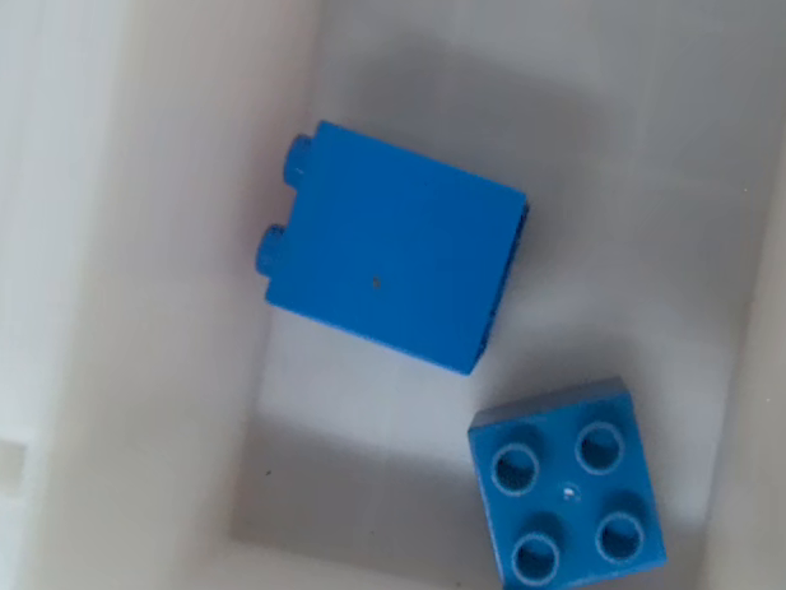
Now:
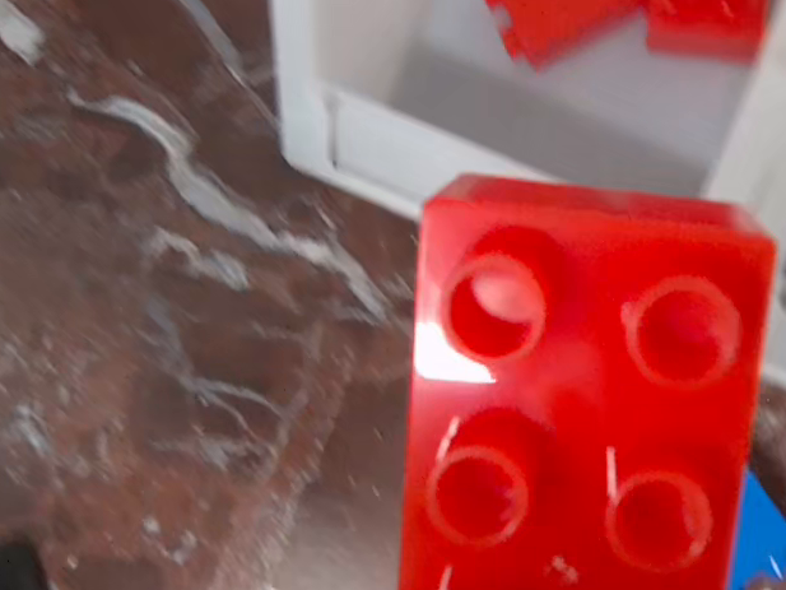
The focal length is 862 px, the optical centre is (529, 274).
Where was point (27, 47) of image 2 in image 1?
out of view
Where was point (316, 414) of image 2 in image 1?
out of view
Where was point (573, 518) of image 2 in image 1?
moved
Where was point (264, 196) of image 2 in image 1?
out of view
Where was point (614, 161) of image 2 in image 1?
hidden
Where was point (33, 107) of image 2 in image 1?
out of view
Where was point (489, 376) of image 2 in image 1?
moved
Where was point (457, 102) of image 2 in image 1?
out of view
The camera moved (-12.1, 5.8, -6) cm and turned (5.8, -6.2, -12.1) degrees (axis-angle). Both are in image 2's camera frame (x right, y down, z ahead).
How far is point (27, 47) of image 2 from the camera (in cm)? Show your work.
In image 1: out of view, so can't triangulate
Depth by eye: about 28.6 cm
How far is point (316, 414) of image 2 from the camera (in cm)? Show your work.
In image 1: out of view, so can't triangulate
Depth by eye: about 26.1 cm
